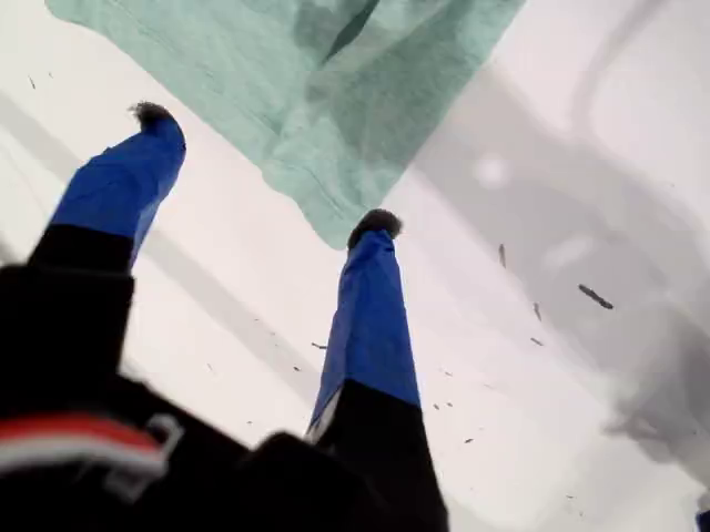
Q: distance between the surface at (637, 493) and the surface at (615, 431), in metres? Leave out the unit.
0.041

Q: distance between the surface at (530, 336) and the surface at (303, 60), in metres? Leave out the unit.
0.153

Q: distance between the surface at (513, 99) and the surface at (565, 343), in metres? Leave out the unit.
0.109

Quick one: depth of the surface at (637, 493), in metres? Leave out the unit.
0.264

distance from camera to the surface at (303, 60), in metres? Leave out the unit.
0.218

